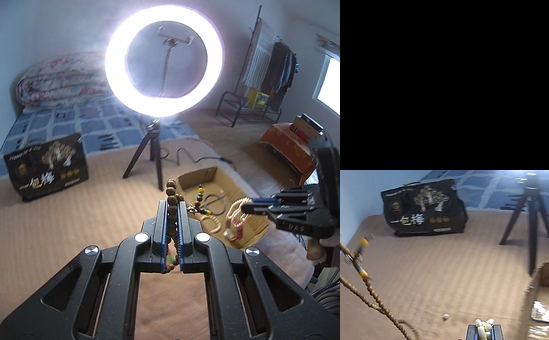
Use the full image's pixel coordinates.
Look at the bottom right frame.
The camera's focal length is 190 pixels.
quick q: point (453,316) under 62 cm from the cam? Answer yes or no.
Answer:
yes
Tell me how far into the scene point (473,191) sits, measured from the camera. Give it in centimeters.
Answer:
Around 71.4 cm.
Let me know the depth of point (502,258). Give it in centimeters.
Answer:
That's 41.6 cm.
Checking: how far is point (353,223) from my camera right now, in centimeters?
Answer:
I'd say 72.2 cm.
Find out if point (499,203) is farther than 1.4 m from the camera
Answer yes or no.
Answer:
no
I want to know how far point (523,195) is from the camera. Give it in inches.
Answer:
12.8 in or so.
